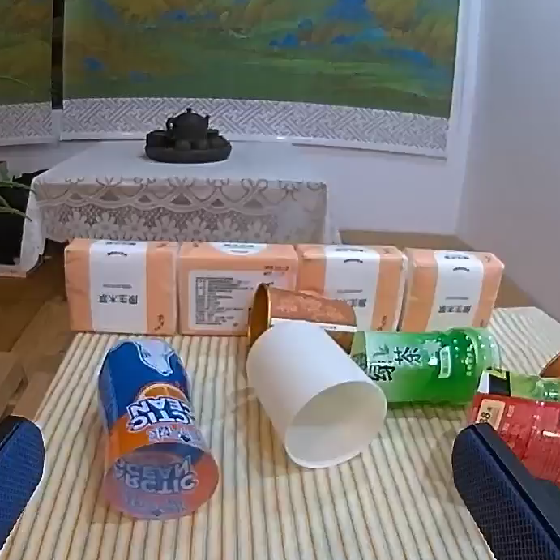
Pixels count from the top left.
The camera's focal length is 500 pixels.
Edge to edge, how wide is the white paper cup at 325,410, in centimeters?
roughly 6.8 centimeters
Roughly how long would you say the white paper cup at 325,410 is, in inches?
roughly 4.5 inches
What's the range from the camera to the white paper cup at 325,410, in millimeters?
roughly 324 millimeters
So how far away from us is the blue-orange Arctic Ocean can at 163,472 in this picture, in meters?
roughly 0.263 meters
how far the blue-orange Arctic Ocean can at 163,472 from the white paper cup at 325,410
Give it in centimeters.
roughly 11.9 centimeters
